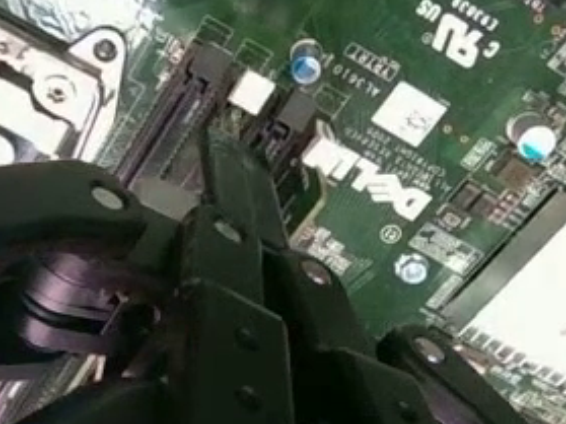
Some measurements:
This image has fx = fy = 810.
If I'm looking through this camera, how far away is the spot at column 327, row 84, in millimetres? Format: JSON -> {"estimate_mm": 183}
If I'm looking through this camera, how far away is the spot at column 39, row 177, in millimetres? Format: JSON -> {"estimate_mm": 111}
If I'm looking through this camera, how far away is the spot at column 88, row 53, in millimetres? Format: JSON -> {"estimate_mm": 174}
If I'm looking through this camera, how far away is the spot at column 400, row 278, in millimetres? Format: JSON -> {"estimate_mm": 211}
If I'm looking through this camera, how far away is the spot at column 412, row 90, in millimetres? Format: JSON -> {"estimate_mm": 185}
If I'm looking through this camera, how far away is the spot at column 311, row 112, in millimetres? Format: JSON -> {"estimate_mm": 167}
